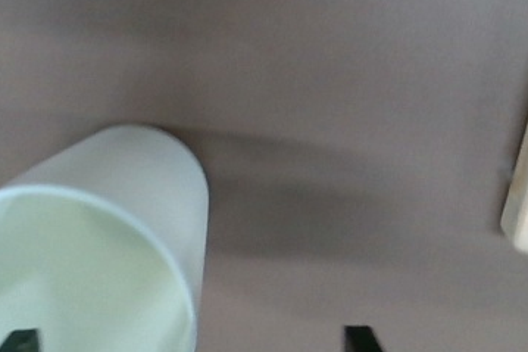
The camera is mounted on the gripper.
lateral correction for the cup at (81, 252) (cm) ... 4.5 left
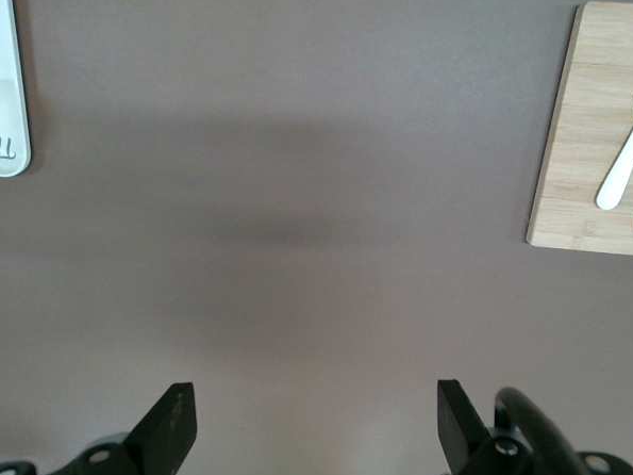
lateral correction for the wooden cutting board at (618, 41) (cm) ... 27.1 right
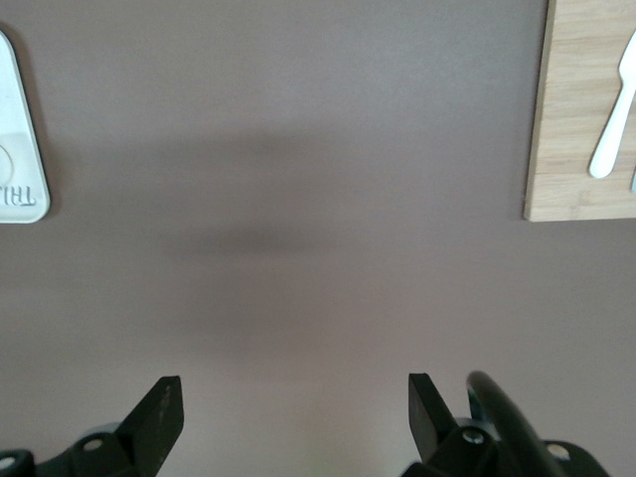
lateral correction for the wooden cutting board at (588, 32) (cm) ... 27.5 right
